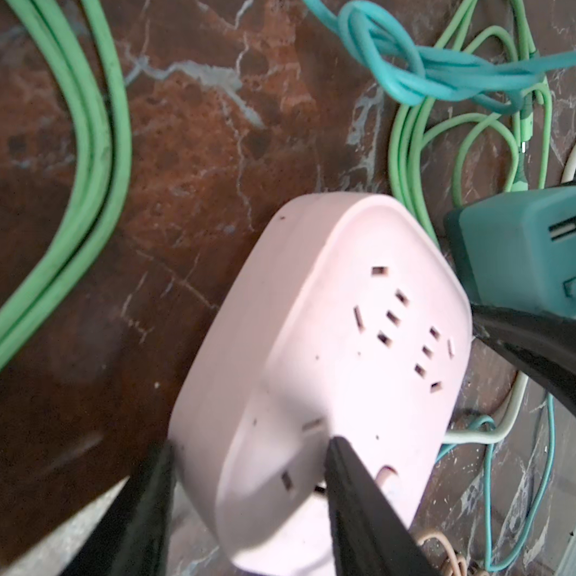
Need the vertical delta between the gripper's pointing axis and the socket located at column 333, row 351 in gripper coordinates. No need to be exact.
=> In the wrist view, the vertical jog that puts the tool tip in line with the socket located at column 333, row 351 is 25 mm up.
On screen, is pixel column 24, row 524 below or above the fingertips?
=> In the camera image, pixel column 24, row 524 is below the fingertips.
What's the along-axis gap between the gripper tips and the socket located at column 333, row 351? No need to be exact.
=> Projected onto the approach axis, the distance from the fingertips to the socket located at column 333, row 351 comes to 10 mm.
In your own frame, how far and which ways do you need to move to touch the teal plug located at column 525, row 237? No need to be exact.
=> Reaching the teal plug located at column 525, row 237 means the fingers travel 93 mm right, 38 mm up and 47 mm forward.
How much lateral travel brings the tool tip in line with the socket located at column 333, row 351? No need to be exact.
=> Laterally, the socket located at column 333, row 351 lies away from the gripper tips by 22 mm right.
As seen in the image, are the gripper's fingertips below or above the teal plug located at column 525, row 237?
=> In the image, the gripper's fingertips are below the teal plug located at column 525, row 237.
